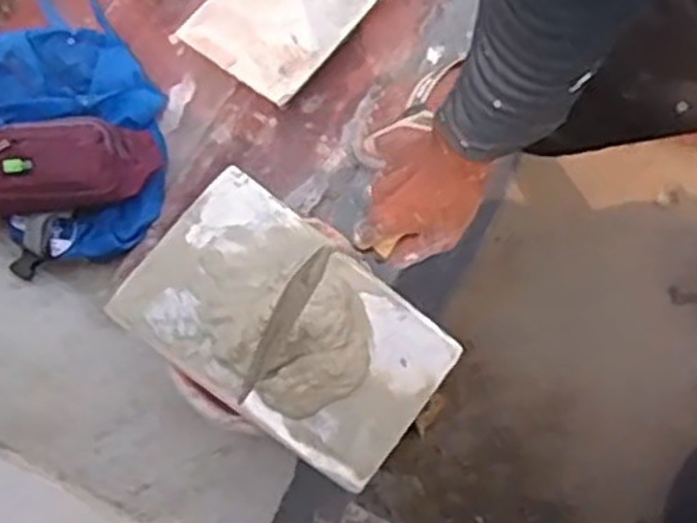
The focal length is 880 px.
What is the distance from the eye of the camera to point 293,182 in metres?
1.279

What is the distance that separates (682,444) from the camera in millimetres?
2004

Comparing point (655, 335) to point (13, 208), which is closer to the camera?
point (13, 208)

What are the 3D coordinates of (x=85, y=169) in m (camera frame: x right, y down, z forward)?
(-0.345, -0.121, 1.174)

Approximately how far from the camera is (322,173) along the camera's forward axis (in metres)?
1.285

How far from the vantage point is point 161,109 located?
1.274 meters

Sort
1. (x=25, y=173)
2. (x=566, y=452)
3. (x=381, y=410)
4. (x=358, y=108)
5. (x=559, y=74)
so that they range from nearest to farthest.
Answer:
(x=559, y=74), (x=381, y=410), (x=25, y=173), (x=358, y=108), (x=566, y=452)

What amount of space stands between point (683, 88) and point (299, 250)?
432mm

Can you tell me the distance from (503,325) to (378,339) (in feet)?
4.232

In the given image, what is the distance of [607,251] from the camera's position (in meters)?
2.186

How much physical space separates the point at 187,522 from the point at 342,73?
2.207 feet

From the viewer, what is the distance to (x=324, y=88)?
1.307 meters

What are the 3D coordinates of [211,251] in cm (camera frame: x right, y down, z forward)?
(-15.4, -1.1, 99.8)

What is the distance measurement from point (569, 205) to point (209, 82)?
1.173m

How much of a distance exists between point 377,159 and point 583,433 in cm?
114.1

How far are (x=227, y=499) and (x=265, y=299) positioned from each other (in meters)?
0.267

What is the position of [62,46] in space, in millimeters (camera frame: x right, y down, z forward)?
(-409, -307, 1275)

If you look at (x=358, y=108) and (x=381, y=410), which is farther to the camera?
(x=358, y=108)

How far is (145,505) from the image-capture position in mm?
1023

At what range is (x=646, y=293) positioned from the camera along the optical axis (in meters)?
2.133

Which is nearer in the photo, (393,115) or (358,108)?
(393,115)

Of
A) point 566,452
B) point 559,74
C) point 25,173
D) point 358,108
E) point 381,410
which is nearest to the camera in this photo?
point 559,74

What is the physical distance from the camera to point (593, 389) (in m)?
2.077
